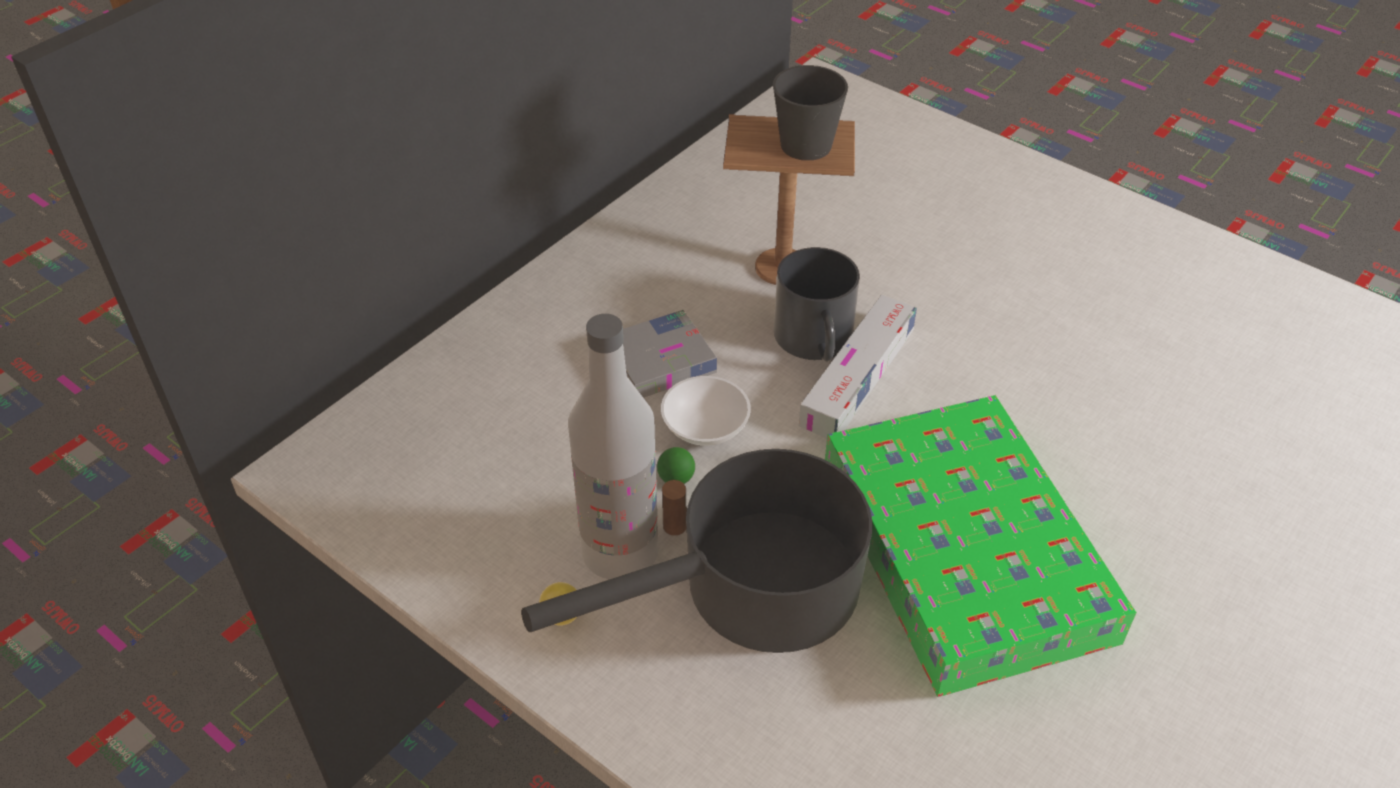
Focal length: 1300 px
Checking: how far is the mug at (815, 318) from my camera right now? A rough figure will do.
1.4 m
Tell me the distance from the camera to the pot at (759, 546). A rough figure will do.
1.3 m
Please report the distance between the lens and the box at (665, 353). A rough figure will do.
1.4 m
